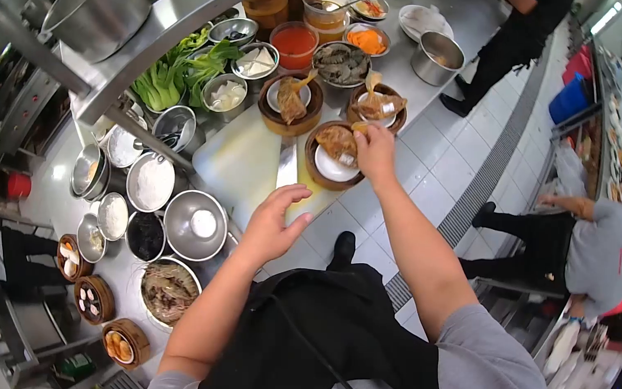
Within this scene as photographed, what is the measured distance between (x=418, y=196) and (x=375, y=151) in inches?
48.95

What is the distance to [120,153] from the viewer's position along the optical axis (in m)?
0.613

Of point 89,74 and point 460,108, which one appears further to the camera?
point 460,108

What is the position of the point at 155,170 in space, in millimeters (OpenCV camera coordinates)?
(-439, -64, 616)

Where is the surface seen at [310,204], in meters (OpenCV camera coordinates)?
(0.000, 0.025, 0.657)

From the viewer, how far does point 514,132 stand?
5.570 feet

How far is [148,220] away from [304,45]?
66.7cm

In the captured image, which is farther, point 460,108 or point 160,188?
point 460,108

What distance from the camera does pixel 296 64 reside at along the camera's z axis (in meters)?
0.685

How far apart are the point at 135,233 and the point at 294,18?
2.702ft

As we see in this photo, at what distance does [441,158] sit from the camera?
1631 mm

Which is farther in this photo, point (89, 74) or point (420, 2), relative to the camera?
point (420, 2)

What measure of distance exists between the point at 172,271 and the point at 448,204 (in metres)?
1.648

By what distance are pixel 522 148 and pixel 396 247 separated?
222.0 centimetres

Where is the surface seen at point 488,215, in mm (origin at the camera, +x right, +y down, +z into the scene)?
(1328, 176, 1550)

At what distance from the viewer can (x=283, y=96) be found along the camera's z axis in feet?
1.861

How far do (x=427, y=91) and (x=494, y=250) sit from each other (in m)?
1.410

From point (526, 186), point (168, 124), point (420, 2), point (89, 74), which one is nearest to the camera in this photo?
point (89, 74)

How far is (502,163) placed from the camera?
5.487 ft

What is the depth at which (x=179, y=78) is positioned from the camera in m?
0.584

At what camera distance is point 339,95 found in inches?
28.31

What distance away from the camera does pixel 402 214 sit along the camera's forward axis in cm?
43.8

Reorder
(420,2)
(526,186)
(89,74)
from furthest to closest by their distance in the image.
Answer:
(526,186)
(420,2)
(89,74)
